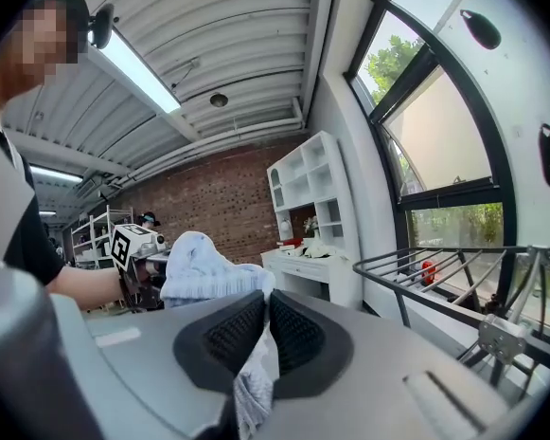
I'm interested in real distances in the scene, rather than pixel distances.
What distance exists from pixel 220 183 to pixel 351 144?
2040 millimetres

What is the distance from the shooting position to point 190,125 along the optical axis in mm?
1850

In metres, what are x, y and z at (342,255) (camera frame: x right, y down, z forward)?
(0.568, 0.299, 1.129)

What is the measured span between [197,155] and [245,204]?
125.0 centimetres

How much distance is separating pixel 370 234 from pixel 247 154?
217.8 centimetres

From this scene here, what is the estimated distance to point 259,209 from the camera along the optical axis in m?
2.312

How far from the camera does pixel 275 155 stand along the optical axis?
7.569 ft

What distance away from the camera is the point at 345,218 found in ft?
4.108

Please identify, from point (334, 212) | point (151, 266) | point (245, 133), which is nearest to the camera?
point (151, 266)

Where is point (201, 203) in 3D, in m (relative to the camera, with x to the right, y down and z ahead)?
(-1.310, -0.296, 2.347)

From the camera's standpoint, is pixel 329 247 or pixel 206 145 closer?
pixel 329 247

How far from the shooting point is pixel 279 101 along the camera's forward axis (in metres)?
1.850

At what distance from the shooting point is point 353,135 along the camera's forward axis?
1119 millimetres

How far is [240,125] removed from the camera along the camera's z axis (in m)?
2.231

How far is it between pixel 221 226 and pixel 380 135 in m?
2.451

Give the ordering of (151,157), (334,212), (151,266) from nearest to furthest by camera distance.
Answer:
(151,266) → (334,212) → (151,157)

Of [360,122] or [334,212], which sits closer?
[360,122]

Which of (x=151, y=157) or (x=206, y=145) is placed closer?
(x=206, y=145)

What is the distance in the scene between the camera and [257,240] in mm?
2311

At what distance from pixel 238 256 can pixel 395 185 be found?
230.9 cm

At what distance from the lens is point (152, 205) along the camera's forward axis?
2.380 meters

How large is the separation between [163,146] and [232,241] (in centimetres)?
228.5

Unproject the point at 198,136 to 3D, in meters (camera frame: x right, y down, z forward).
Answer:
(-1.334, -1.475, 2.101)
